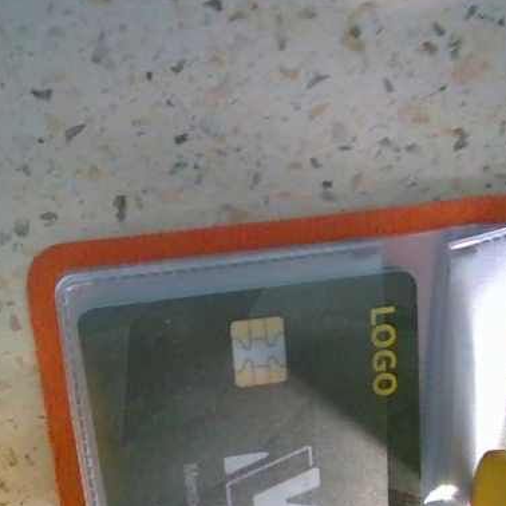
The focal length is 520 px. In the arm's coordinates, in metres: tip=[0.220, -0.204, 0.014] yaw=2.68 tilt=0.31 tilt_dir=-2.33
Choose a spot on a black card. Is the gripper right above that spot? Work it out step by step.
Black card: pixel (256, 410)
Where the gripper would land: (211, 474)
Error right in the image ≈ 0.007 m
Error up in the image ≈ 0.013 m
Image right, in the arm's axes = (cos(yaw), sin(yaw)) = (cos(2.68), sin(2.68)) = (-0.895, 0.445)
Image up, in the arm's axes = (-sin(yaw), cos(yaw)) = (-0.445, -0.895)
Move = error right × image right + error up × image up = 0.007 × (-0.895, 0.445) + 0.013 × (-0.445, -0.895) = (-0.012, -0.009) m
Goal = tip + move = (0.220, -0.204) + (-0.012, -0.009) = (0.208, -0.213) m
Length of the move = √((-0.012)² + (-0.009)²) = 0.015 m
Lined up (within 0.02 m)? 0.015 < 0.02, so yes
